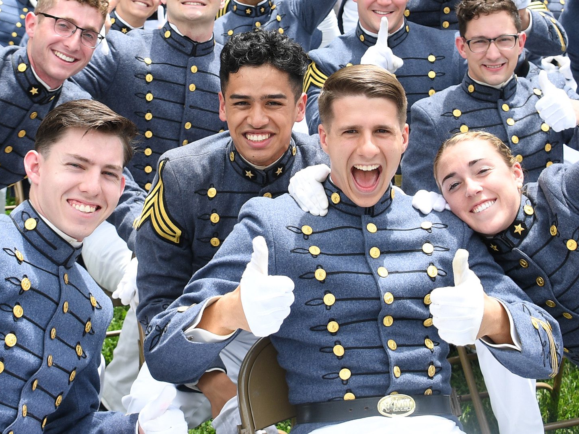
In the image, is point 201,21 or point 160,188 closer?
point 160,188

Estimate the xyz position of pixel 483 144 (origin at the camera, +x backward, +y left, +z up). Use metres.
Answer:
(-3.09, -0.77, 0.29)

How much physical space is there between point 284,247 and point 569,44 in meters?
3.90

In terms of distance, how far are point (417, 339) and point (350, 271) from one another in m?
0.32

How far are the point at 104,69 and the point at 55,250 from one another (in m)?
2.04

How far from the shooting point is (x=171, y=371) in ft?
8.49

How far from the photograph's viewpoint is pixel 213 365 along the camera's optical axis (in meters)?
3.02

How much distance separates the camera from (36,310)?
96.1 inches

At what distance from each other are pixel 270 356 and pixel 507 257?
1011 mm

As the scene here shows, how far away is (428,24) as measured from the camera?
5084 mm

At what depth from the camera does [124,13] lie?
5084 millimetres

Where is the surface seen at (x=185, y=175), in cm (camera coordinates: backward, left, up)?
(-322, 44, 18)

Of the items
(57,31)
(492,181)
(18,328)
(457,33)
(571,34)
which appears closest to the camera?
(18,328)

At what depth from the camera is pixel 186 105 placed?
4.29 m

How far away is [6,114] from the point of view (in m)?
3.99

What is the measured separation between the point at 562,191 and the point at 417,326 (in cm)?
85

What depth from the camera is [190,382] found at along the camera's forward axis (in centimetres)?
289

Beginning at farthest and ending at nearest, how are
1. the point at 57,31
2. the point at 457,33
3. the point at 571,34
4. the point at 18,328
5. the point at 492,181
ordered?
the point at 571,34 > the point at 457,33 > the point at 57,31 > the point at 492,181 > the point at 18,328

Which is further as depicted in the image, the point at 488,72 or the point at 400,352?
the point at 488,72

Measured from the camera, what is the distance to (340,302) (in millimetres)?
2645

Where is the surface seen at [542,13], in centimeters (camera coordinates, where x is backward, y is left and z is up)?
(-507, -165, 133)

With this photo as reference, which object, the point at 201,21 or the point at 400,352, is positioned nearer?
the point at 400,352

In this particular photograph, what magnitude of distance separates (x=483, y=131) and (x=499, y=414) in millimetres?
1280
